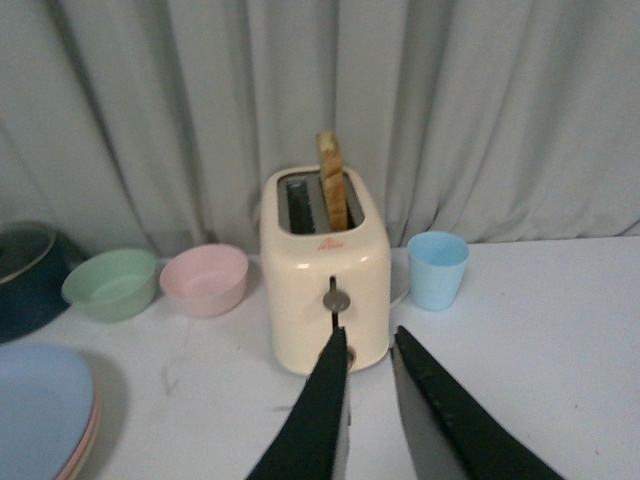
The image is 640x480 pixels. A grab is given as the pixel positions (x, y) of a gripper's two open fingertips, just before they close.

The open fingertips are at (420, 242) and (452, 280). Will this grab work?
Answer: No

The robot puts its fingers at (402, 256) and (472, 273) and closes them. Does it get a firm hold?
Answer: Yes

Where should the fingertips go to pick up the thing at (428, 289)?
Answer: [[400, 259], [471, 271]]

